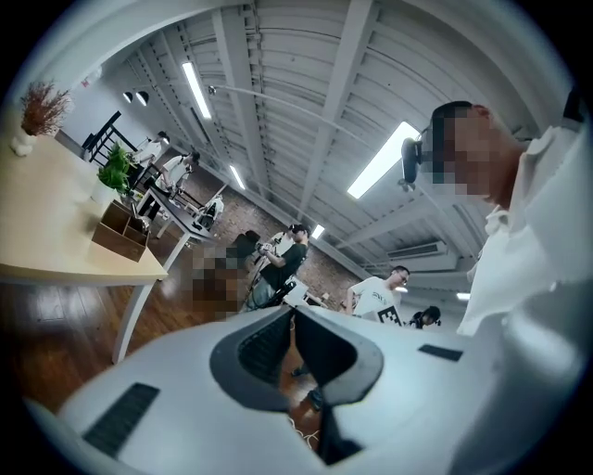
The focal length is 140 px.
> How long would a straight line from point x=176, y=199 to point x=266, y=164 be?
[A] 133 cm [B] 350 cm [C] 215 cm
B
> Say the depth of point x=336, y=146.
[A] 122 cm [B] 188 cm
B
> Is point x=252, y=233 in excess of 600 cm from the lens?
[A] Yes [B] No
B
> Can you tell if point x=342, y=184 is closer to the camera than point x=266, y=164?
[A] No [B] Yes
B
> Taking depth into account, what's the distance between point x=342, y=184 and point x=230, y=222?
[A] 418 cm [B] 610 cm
A
